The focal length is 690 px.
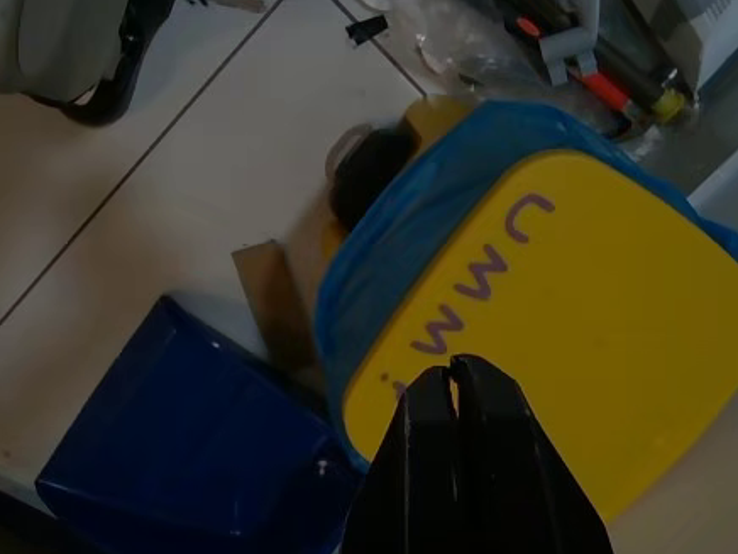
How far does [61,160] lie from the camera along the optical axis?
0.63 metres

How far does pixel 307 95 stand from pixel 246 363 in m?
0.29

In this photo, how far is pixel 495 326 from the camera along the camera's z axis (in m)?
0.43

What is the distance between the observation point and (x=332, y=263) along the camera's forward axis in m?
0.51

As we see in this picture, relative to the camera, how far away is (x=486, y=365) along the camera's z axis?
0.315 feet

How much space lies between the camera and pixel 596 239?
41.1 cm

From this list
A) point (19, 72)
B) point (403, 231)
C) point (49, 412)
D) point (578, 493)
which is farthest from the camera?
point (49, 412)

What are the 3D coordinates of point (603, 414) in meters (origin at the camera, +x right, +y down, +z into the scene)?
(0.161, 0.094, 0.470)

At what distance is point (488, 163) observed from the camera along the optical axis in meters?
0.41

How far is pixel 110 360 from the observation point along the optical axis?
0.72 metres

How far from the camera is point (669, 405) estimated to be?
473 mm

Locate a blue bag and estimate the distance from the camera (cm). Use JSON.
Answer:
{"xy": [410, 219], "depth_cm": 45.9}

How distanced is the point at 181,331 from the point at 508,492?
26.51 inches

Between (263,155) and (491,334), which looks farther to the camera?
(263,155)

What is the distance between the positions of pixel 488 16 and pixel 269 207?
273 mm

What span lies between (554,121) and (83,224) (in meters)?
0.45

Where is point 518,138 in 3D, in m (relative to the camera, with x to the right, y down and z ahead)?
(0.091, -0.085, 0.415)

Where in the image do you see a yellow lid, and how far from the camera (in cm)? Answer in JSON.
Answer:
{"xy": [579, 339], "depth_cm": 44.0}

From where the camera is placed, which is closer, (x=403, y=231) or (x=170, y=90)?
(x=403, y=231)
